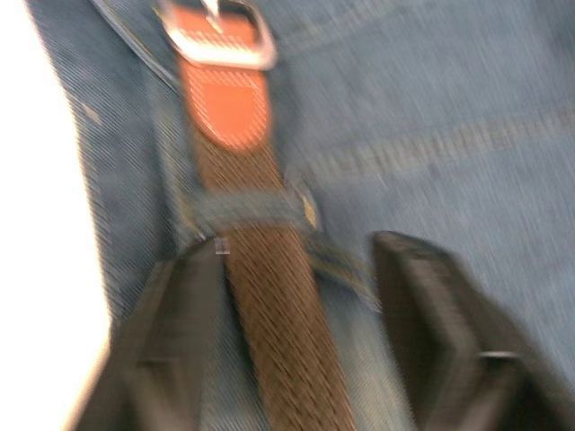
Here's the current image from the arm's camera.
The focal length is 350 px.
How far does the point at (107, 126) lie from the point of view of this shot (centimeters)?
About 11.3 centimeters from the camera.
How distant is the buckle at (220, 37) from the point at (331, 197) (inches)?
Roughly 2.6 inches.
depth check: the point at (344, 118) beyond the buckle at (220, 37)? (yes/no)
Yes
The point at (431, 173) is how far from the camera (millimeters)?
Approximately 139 millimeters.
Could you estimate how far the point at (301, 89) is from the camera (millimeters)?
135 millimeters.
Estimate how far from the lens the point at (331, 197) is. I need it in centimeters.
The camera is 12.7 centimeters from the point at (331, 197).
